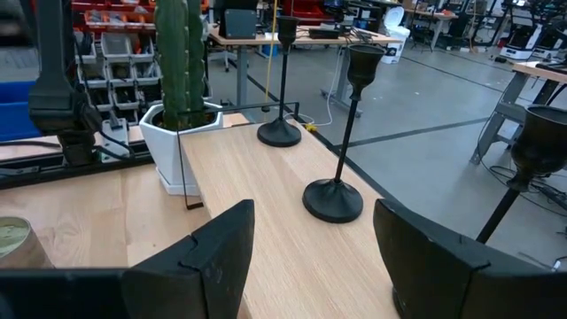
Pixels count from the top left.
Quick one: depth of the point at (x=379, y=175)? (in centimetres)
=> Around 212 centimetres.
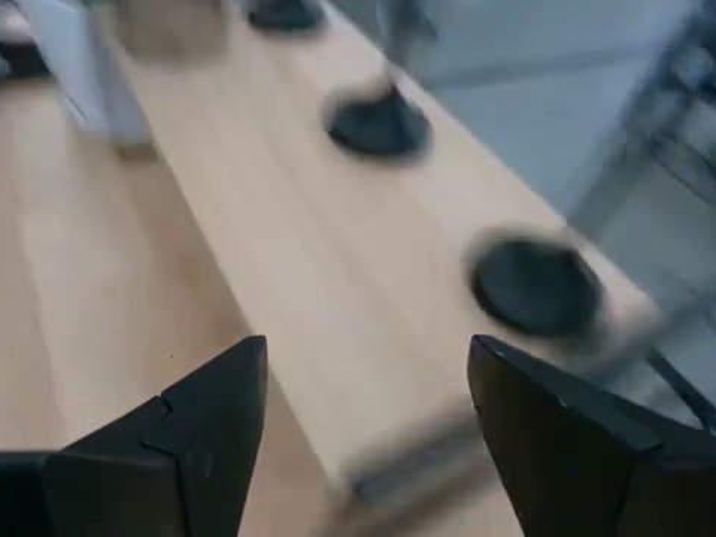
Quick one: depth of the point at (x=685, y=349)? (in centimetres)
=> Around 159 centimetres.
